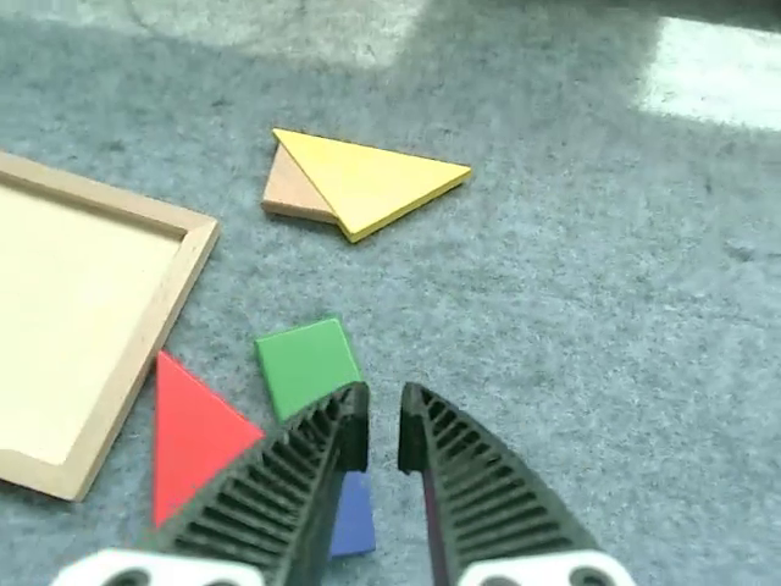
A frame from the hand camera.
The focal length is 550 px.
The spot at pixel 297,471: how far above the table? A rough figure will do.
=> Its height is 12 cm.
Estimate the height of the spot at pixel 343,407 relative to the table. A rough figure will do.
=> It's 11 cm up.
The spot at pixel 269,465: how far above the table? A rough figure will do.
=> It's 12 cm up.
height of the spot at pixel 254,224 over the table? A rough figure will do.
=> It's 0 cm up.
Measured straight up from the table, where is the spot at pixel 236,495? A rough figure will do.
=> It's 12 cm up.
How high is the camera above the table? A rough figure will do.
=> It's 22 cm up.
